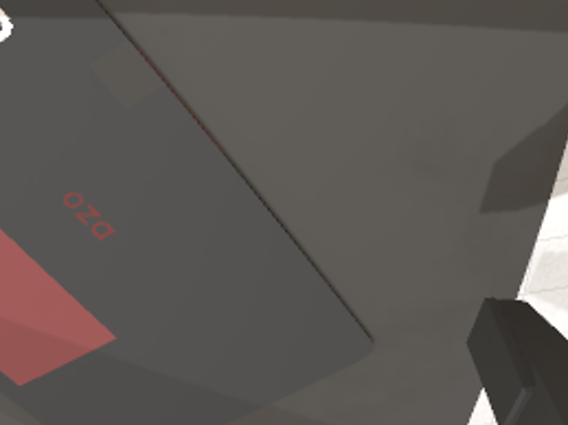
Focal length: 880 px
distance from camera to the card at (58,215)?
The camera is 11.5cm from the card at (58,215).

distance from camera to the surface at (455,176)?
The camera is 12.2cm from the surface at (455,176).

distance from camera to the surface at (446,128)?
The camera is 11.7cm from the surface at (446,128).

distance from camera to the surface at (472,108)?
The camera is 11.6cm from the surface at (472,108).

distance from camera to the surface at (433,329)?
The camera is 14.1cm from the surface at (433,329).

